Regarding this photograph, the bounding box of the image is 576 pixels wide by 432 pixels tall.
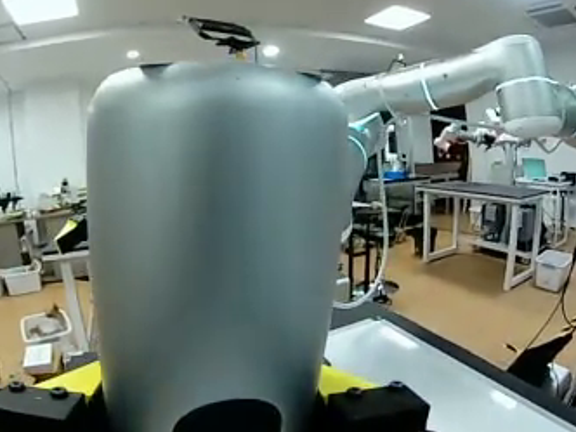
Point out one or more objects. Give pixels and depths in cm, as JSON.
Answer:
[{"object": "probe", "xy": [210, 344], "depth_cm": 6.5}]

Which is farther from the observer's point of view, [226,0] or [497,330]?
[226,0]

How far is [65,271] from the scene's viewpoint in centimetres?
143.7

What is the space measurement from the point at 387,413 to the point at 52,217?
3959mm

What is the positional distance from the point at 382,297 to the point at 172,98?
2.86 m

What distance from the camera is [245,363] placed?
6.8 centimetres

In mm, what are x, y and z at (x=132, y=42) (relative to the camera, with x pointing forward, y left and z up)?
(3470, 1622, 1957)

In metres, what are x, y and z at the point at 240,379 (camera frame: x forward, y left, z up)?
(0.068, 0.009, -0.033)

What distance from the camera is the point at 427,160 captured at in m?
5.53

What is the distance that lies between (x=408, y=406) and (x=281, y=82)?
0.08 m

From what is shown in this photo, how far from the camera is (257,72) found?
0.06 meters

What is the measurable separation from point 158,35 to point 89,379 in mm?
4111

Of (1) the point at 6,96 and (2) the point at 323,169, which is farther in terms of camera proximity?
(1) the point at 6,96

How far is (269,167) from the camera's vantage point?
6.4cm

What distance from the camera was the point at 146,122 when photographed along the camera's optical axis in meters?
0.06

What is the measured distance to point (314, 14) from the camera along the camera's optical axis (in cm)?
363.1

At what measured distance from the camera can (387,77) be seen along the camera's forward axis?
2.413 ft

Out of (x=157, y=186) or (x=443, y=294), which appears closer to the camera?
(x=157, y=186)
